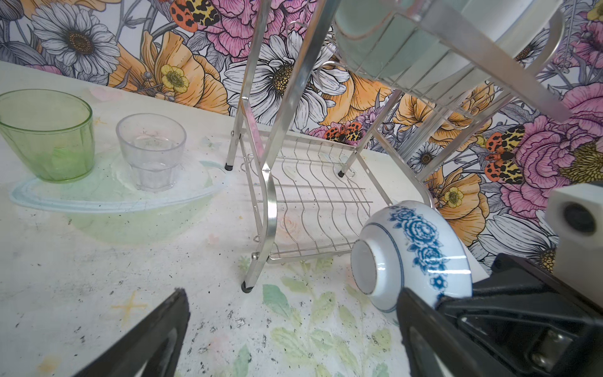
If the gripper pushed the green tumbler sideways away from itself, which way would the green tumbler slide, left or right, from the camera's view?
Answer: left
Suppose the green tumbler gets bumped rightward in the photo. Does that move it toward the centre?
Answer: yes
